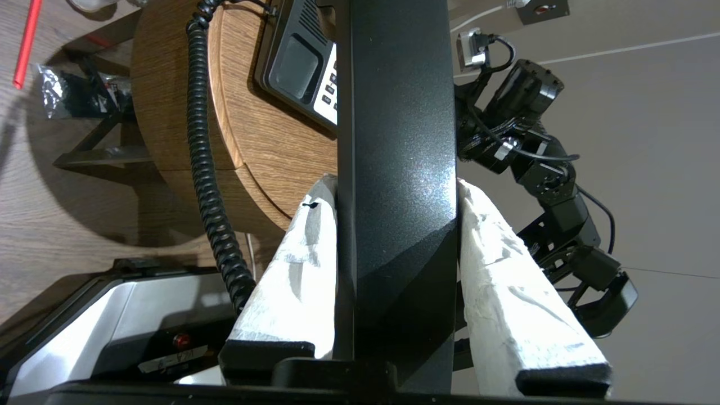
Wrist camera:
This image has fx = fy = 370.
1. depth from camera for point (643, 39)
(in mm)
About 811mm
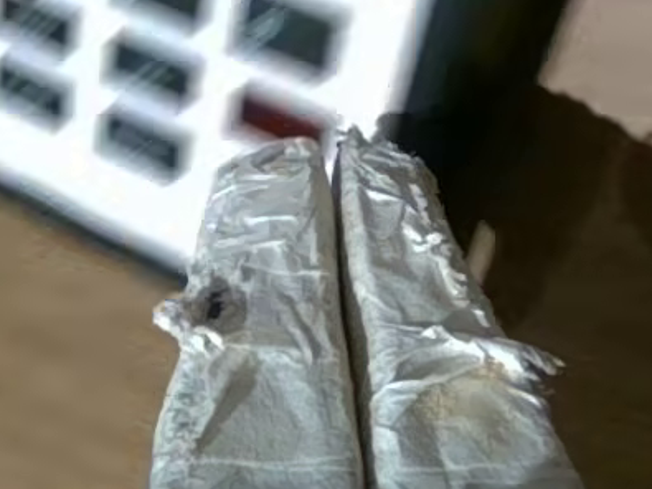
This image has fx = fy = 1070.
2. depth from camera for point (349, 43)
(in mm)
About 138mm
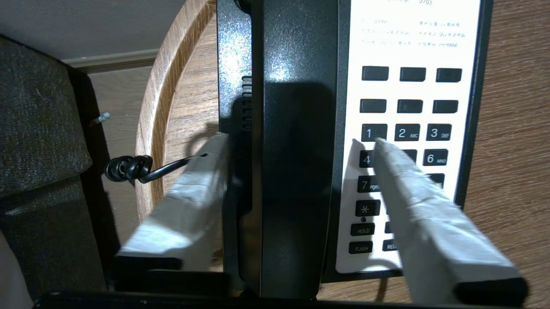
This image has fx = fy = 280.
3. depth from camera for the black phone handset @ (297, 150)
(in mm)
About 104mm
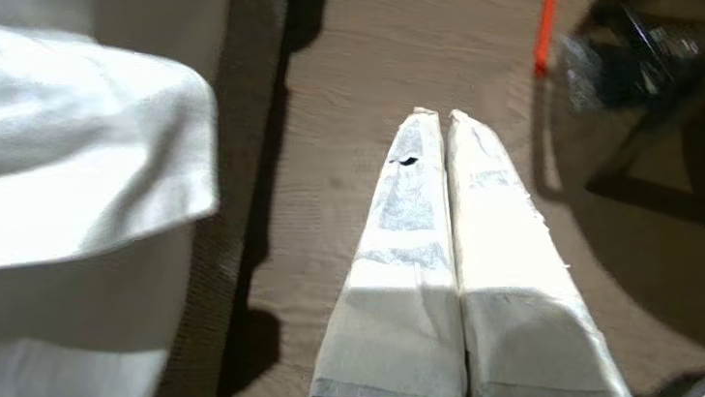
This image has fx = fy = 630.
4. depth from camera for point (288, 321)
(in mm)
About 703mm
